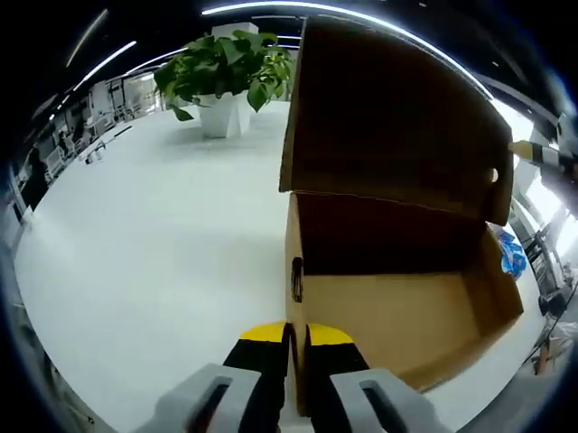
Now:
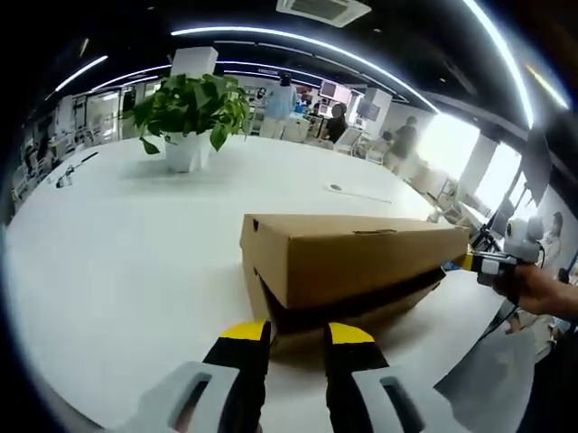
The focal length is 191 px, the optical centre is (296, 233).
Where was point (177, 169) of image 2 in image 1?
[213, 134]
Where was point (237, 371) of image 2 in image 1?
on the gripper
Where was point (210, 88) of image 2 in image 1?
[244, 45]
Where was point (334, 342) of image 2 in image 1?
on the gripper
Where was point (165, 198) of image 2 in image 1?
[196, 165]
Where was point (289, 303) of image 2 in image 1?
moved
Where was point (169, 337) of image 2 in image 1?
[175, 338]
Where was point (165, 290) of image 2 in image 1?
[178, 277]
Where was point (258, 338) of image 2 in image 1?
on the gripper
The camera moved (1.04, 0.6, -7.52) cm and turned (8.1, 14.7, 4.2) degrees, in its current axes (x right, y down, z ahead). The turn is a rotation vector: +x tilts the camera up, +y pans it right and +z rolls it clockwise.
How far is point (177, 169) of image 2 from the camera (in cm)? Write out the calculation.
Same point in image 1: (213, 134)
Lens distortion: too large to triangulate
Estimated depth ≈ 44.7 cm
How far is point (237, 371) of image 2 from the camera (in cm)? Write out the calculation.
Same point in image 1: it moves with the camera, so can't triangulate
Estimated depth ≈ 5.8 cm
